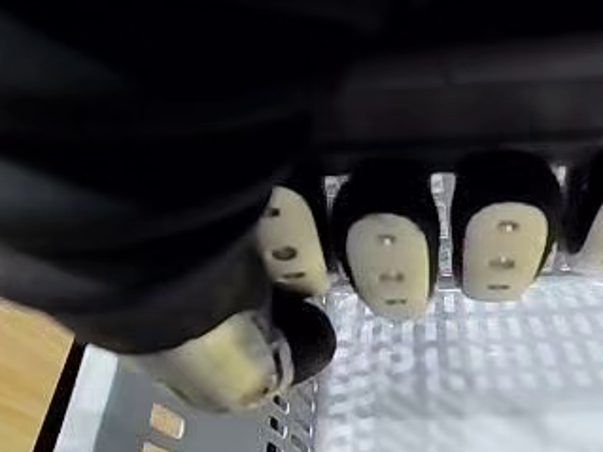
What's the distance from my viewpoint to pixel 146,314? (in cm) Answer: 6.8 centimetres from the camera.
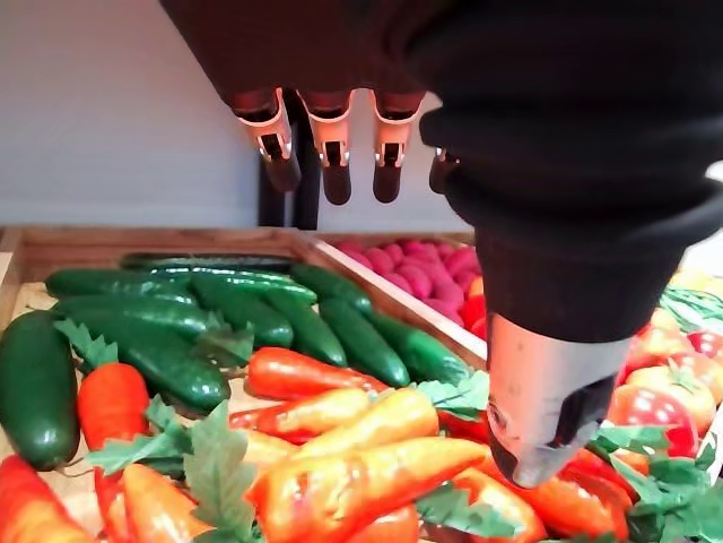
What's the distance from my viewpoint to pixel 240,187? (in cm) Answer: 60.3 centimetres from the camera.
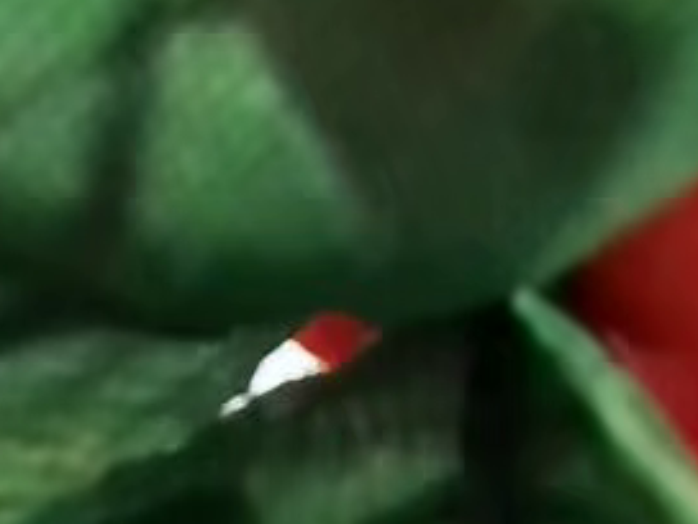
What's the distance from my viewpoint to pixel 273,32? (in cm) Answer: 6.7 centimetres from the camera.
